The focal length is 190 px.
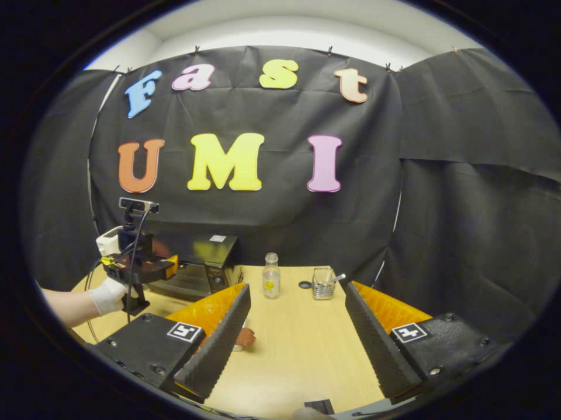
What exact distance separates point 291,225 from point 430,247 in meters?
0.67

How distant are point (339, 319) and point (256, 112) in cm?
102.2

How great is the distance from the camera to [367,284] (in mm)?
974

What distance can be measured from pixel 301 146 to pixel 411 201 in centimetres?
62.3

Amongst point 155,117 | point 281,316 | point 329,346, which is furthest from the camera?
point 155,117

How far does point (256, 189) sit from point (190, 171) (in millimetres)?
346

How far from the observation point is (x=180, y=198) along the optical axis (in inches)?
32.45

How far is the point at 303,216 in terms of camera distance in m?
0.88

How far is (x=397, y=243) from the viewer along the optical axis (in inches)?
33.26

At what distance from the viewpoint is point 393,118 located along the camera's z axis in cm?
78.2

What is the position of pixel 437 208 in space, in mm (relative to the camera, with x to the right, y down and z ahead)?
(664, -13, 589)

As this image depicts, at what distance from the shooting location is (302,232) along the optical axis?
894mm

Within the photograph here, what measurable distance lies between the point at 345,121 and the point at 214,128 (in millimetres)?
638

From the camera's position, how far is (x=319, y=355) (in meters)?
0.33

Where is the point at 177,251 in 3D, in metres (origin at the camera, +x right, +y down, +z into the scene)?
(-0.335, 0.147, 0.530)

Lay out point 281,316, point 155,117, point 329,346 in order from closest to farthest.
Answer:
1. point 329,346
2. point 281,316
3. point 155,117

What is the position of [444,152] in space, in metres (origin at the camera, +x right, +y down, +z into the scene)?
(0.677, -0.285, 0.523)

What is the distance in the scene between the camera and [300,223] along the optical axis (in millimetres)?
885

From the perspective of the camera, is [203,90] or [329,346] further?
[203,90]

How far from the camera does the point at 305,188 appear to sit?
0.85 meters

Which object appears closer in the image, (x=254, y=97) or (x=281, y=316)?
(x=281, y=316)

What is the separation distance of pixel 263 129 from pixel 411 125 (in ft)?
2.51
